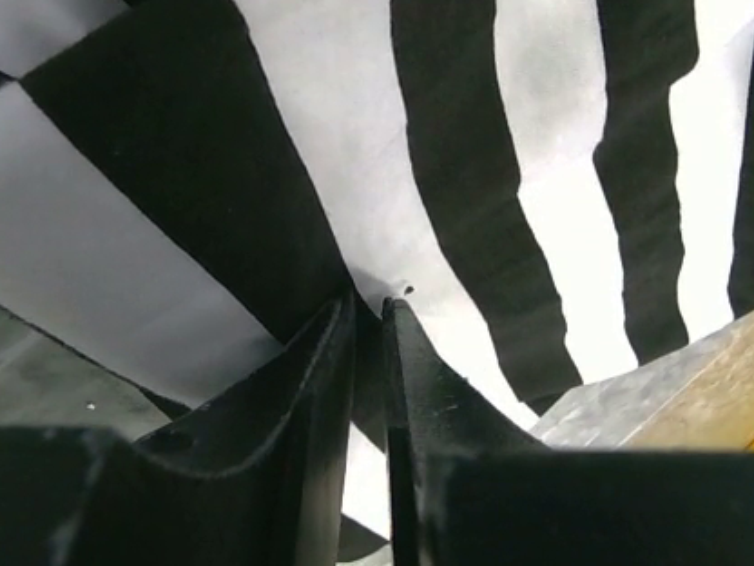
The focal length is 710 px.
To line up with the striped cloth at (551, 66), the gripper must shift right.
The approach-axis offset between the TCP and the striped cloth is 24 millimeters.
